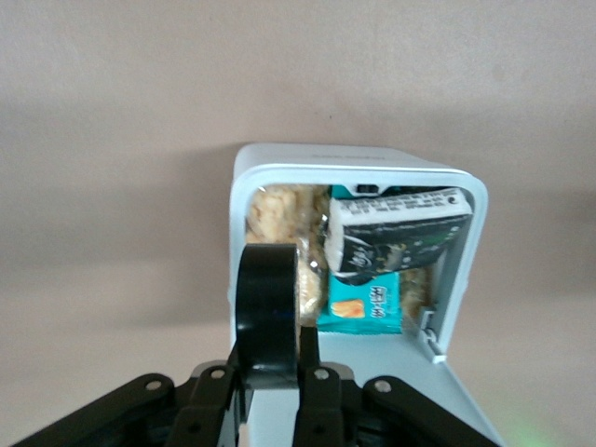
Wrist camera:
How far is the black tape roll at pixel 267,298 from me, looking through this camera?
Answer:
About 0.127 meters from the camera.
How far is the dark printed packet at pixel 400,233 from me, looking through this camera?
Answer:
About 0.190 meters from the camera.
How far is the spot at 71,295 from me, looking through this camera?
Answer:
About 0.315 meters from the camera.
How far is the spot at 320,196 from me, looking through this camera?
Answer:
About 0.233 meters from the camera.
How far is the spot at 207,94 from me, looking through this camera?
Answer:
About 0.274 meters from the camera.
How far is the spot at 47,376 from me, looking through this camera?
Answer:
About 0.341 meters from the camera.
